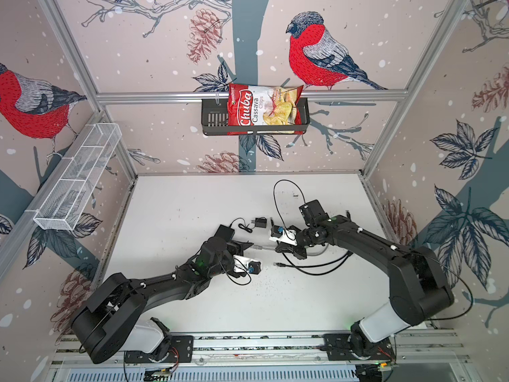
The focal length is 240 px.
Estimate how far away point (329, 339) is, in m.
0.755
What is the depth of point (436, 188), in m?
0.832
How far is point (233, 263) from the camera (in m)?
0.749
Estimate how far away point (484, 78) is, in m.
0.662
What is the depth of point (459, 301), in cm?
75.7
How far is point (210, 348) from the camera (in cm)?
75.7
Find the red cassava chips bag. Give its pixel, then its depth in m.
(249, 105), 0.909 m
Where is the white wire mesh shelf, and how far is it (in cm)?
(60, 208), 71.6 cm
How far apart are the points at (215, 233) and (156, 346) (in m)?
0.450
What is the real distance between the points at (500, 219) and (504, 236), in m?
0.044
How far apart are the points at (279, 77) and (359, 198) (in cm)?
67.5
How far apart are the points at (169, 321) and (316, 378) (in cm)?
47.6
